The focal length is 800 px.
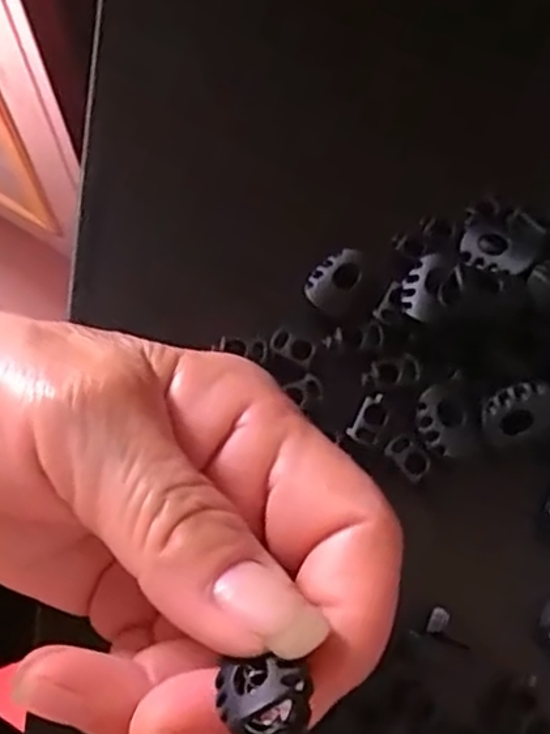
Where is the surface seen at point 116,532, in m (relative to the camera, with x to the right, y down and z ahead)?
(-0.029, 0.030, 0.142)

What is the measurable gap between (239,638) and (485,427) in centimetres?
10.9

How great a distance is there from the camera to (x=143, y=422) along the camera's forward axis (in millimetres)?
148

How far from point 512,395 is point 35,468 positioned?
12.7 centimetres

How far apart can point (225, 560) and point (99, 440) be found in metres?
0.031

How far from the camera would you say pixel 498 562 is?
21.3cm

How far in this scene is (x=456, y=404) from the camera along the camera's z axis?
221mm

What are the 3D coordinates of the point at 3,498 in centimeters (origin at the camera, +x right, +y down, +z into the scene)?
(-5.6, 2.8, 16.1)

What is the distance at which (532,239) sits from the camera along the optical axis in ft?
0.752

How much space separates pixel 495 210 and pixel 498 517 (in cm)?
8.9

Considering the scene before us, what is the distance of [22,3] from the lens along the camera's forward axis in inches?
21.76

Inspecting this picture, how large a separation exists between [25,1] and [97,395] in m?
0.487

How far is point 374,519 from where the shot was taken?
150mm

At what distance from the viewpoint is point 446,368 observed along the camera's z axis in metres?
0.225

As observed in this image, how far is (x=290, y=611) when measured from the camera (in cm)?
13.5

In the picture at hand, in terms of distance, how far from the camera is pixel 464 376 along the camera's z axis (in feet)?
0.733

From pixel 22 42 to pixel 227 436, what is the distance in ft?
1.704

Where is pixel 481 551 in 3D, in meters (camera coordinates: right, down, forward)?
(0.056, 0.051, 0.214)
